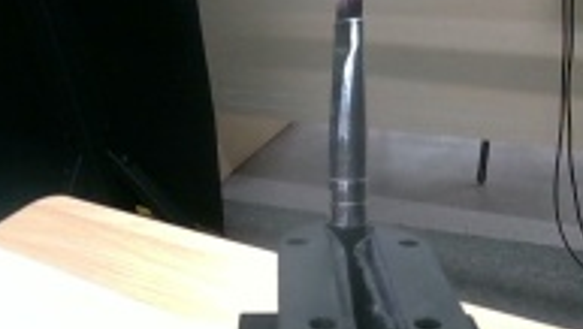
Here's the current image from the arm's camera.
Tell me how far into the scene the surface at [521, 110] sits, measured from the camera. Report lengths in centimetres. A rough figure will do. That's 137 cm.
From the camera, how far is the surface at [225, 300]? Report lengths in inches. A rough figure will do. Looks like 16 in.
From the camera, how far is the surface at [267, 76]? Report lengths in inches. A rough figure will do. 65 in, roughly.
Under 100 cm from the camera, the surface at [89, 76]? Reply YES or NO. NO
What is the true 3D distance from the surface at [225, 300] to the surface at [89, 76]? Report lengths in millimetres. About 1045 mm.
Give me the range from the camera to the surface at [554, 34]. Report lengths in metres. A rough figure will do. 1.26 m.
